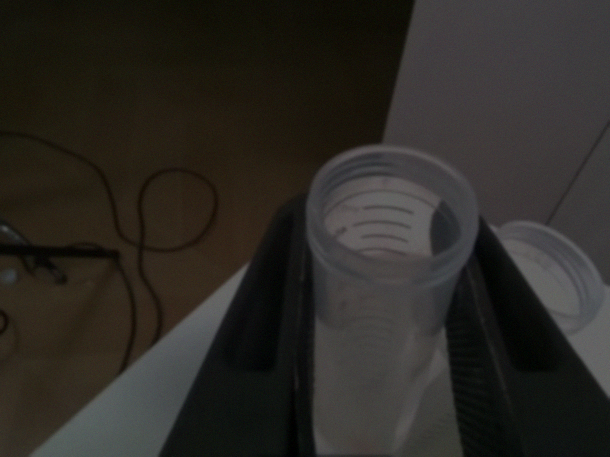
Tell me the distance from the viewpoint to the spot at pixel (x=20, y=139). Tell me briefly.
154 centimetres or so.

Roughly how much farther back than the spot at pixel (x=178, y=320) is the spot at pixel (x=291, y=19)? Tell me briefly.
About 110 centimetres further away.

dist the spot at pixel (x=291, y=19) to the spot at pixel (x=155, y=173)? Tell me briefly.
Best guess: 115 centimetres.

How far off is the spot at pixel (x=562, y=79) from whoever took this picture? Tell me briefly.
It's about 85 centimetres away.

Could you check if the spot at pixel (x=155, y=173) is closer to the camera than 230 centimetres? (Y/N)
Y

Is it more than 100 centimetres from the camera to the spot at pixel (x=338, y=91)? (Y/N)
Y

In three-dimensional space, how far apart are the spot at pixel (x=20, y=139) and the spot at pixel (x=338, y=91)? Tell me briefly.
About 106 centimetres apart.

